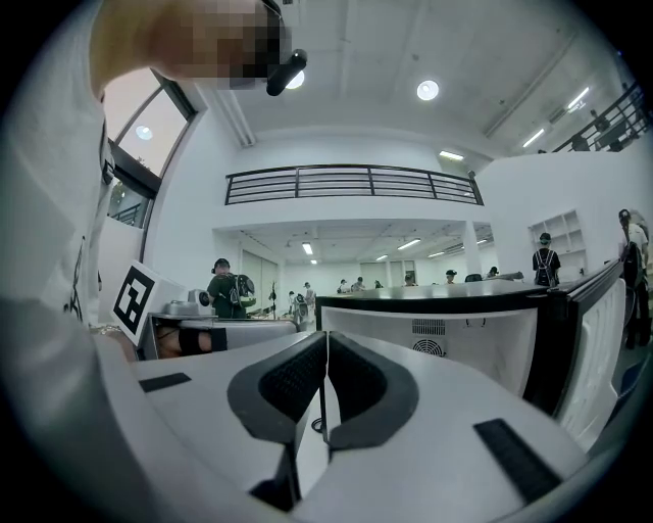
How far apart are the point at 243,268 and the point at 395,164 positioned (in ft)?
15.57

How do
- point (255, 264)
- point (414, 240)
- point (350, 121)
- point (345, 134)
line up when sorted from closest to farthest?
point (350, 121), point (345, 134), point (414, 240), point (255, 264)

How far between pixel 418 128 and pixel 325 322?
190.05 inches

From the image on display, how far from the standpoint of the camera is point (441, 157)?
336.2 centimetres

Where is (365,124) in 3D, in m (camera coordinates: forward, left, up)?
(2.939, -0.895, 3.148)

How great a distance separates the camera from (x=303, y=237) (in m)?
4.07

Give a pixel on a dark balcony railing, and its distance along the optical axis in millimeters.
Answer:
(351, 182), 2994 millimeters

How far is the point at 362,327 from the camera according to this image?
433 millimetres

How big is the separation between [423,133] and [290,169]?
11.634 ft

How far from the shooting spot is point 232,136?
2777mm

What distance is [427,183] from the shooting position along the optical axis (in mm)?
3035

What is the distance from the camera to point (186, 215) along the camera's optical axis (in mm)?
1940

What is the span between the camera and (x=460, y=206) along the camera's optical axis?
9.048 ft

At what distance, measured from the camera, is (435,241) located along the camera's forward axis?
4.31 m

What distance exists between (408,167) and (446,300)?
4.01 metres

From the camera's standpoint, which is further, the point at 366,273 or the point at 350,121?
the point at 366,273

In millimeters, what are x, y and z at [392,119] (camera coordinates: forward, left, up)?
(2767, -1519, 3260)

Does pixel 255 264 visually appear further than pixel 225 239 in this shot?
Yes
